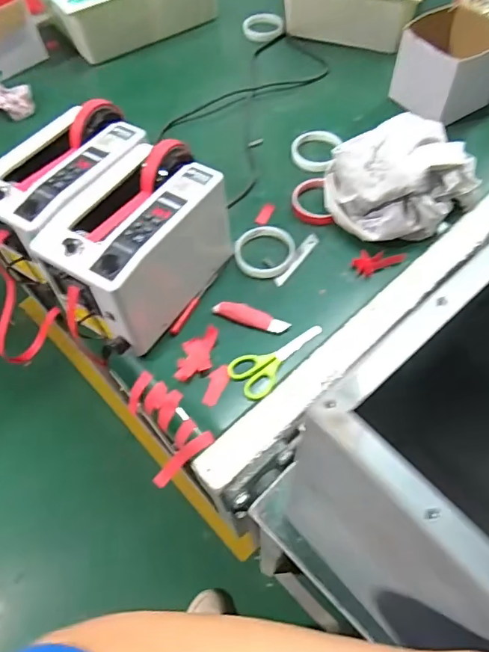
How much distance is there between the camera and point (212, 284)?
0.675 meters

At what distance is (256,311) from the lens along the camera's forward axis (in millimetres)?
637

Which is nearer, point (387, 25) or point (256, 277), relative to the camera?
point (256, 277)

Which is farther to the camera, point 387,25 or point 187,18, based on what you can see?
point 187,18

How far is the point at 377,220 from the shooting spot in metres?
0.667

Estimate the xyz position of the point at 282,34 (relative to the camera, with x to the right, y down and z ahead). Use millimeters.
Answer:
(81, -626, 1020)

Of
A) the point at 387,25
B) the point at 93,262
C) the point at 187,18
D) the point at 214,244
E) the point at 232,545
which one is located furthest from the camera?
the point at 232,545

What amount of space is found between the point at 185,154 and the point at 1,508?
1193mm

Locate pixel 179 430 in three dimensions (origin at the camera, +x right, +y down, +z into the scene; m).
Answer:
(-0.080, 0.128, 0.582)

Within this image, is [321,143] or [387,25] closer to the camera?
[321,143]

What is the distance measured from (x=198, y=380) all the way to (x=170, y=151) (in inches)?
11.32

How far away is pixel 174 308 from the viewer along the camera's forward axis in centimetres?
63.1

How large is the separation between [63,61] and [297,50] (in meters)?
0.494

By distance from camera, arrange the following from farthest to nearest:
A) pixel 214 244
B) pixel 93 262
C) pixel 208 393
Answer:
pixel 214 244, pixel 208 393, pixel 93 262

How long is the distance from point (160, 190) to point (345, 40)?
0.643 metres

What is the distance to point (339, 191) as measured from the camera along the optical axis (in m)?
0.703

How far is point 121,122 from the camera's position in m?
0.646

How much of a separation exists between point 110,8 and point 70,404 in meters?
1.059

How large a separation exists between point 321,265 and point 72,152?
37.1 centimetres

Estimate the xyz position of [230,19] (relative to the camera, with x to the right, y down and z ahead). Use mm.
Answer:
(-31, -681, 1058)

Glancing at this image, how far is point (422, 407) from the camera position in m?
0.533

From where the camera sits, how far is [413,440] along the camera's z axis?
1.749ft

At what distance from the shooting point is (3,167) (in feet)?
2.034
